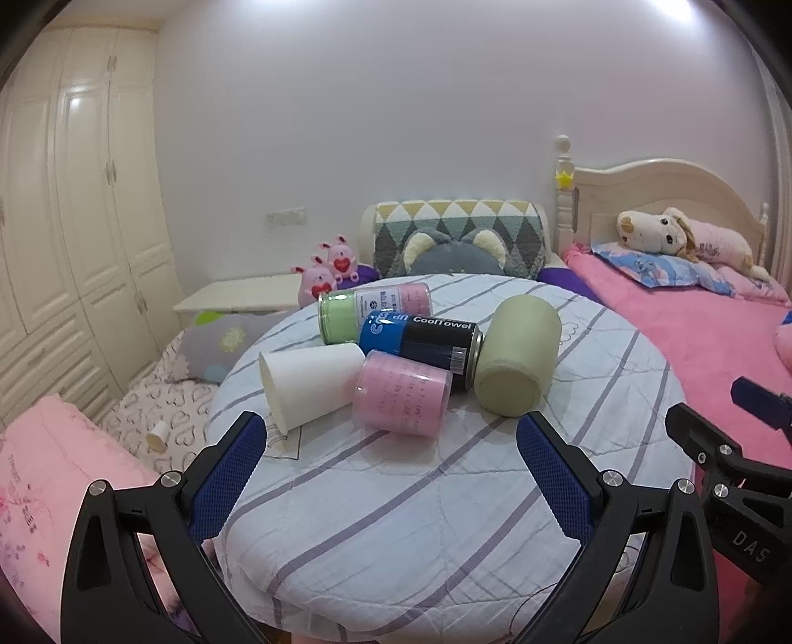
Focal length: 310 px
Exceeds 110 mm in width: the pink canister at (401,394)?
[A] Yes
[B] No
B
The pale green cup at (517,361) and the round striped table at (396,495): which of them is farther from the lens?
[A] the round striped table
[B] the pale green cup
B
Guess how far the white paper cup at (309,384) is from the lens.
[A] 2260 mm
[B] 1054 mm
[C] 229 mm
[D] 492 mm
C
